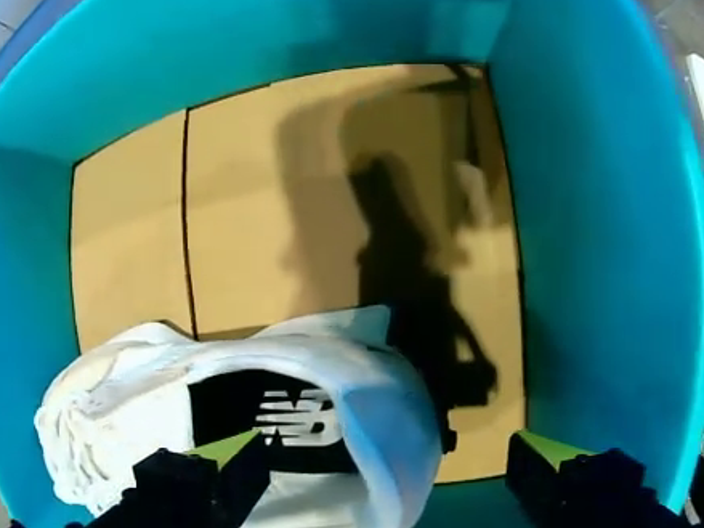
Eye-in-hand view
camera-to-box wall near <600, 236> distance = 10.1 cm
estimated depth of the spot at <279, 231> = 20.4 cm
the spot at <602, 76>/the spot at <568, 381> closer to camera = the spot at <602, 76>
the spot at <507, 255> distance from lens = 18.6 cm
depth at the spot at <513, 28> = 13.5 cm
